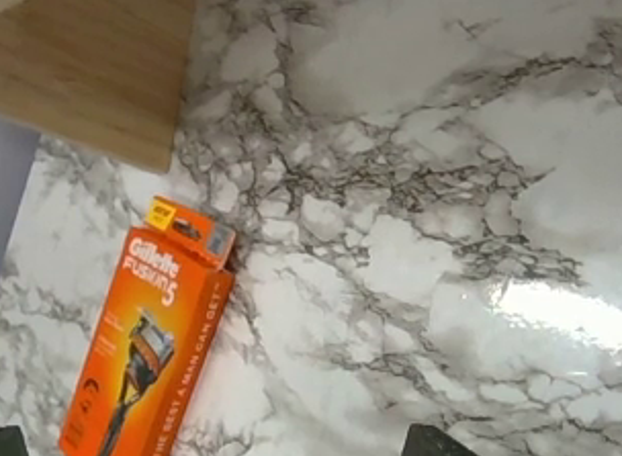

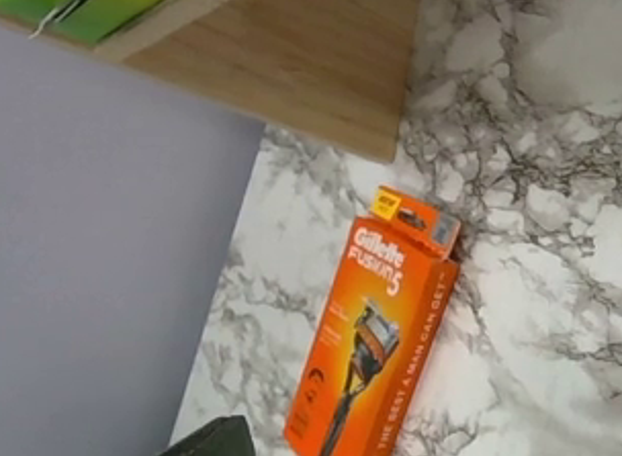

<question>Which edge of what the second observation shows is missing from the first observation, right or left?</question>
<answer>left</answer>
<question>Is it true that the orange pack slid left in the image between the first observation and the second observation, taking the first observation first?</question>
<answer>no</answer>
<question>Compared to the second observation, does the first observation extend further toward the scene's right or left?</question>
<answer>right</answer>
